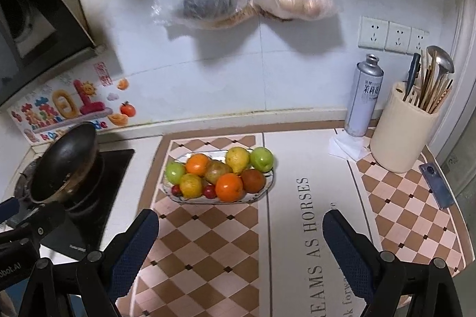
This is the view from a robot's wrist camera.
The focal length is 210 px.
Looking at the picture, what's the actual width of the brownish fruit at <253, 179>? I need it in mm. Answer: 50
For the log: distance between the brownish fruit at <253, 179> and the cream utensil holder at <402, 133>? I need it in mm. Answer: 374
